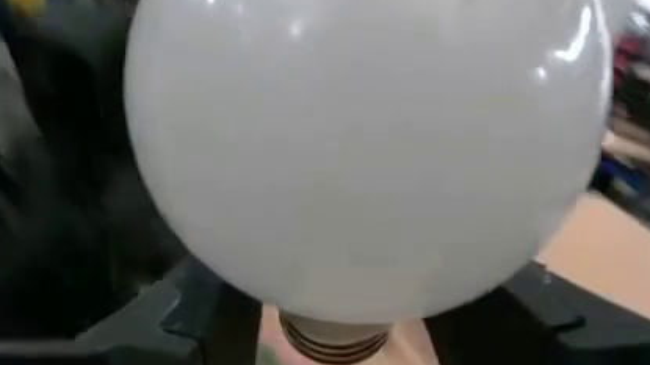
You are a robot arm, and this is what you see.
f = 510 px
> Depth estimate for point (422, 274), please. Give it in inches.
2.5 in
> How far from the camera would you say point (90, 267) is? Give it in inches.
6.3 in
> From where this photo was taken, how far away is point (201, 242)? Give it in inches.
2.6 in
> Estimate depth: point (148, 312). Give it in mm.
62 mm
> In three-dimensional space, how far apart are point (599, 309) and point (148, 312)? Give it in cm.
5.5 cm
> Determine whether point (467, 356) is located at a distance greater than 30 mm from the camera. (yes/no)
yes
